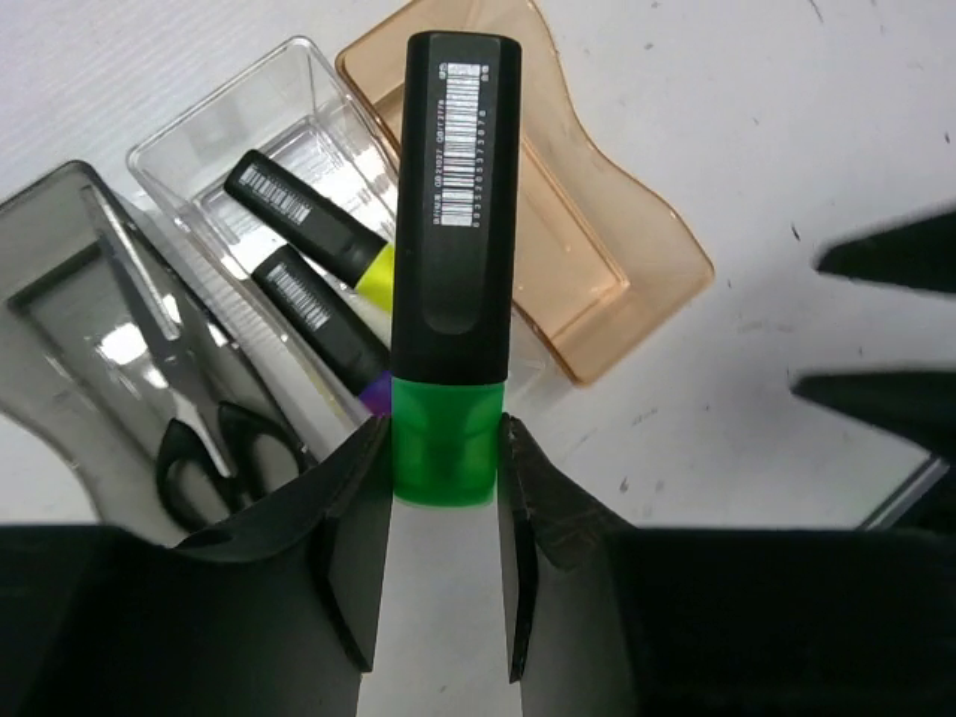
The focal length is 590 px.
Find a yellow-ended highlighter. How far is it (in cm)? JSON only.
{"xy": [290, 208], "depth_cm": 25.9}
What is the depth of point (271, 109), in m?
0.270
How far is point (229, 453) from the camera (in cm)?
25.6
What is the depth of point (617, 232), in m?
0.309
